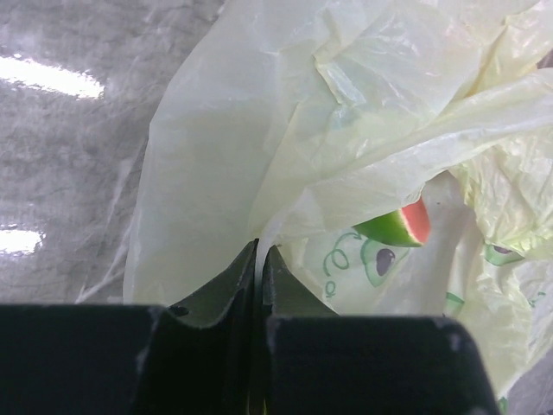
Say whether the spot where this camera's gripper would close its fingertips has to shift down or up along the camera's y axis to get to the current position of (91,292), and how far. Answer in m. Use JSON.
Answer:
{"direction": "down", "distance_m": 0.026}

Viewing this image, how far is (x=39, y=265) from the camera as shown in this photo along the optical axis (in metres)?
0.16

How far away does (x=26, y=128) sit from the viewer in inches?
5.92

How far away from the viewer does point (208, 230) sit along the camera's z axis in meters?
0.19

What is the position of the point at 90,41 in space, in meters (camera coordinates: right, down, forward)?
(-0.085, -0.077, 0.154)

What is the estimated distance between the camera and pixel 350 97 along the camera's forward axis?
20.1 centimetres

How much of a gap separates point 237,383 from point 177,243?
0.420 feet

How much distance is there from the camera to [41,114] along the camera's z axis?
0.15 m

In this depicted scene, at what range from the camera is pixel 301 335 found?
0.03 meters

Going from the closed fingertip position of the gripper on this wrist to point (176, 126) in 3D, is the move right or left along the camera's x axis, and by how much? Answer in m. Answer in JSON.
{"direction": "left", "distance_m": 0.046}

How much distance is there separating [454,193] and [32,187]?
0.878 feet

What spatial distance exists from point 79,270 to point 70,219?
1.08 inches

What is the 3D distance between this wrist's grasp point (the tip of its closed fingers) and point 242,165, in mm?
61

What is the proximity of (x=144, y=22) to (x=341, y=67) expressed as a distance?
109 mm

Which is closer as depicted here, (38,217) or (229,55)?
(38,217)

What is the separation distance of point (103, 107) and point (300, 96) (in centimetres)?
10.5

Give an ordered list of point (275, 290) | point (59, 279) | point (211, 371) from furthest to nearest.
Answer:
point (59, 279), point (275, 290), point (211, 371)

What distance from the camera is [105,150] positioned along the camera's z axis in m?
0.17

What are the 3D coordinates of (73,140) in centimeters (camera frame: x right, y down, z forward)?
(-9.6, -3.3, 16.0)

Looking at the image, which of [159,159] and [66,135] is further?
[159,159]

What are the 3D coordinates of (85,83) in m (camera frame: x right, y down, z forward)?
(-0.089, -0.059, 0.157)

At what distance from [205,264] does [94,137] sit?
8.5 centimetres

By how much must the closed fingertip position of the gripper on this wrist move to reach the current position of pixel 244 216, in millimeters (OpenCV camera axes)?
(-12, -14, 41)

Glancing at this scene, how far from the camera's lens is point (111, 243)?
0.18 metres

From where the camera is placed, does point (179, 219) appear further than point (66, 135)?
Yes

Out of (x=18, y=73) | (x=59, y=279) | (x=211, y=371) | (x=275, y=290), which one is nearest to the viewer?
(x=211, y=371)

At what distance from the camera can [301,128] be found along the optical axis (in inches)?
7.73
